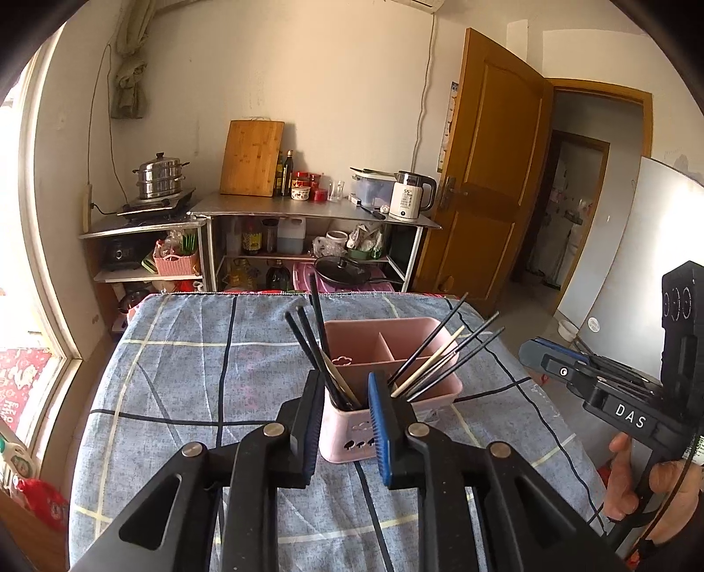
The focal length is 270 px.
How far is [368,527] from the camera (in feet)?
0.713

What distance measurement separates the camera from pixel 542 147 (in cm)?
120.2

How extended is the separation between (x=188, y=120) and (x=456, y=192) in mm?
1558

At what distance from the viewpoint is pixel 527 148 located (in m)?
1.198

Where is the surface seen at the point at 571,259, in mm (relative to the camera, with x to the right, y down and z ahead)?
(3160, -686, 2832)

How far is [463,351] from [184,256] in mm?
1161

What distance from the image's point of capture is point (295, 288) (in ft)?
4.448

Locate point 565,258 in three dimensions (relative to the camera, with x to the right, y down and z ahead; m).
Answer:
(3.149, -0.728, 2.948)

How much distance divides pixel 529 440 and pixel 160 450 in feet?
1.716

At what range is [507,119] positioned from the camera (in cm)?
107.7

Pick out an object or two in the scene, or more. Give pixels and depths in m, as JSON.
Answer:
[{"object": "bench", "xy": [176, 352], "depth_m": 0.377}, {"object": "pink holder", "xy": [347, 425], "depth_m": 0.244}]

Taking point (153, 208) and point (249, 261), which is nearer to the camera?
point (153, 208)

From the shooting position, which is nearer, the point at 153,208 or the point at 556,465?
the point at 556,465

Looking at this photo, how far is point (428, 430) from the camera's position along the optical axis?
0.250 ft

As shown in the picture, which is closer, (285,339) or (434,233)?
(285,339)

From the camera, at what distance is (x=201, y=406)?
306 millimetres

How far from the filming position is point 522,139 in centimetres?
116.1

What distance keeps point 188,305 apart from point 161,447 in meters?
0.306
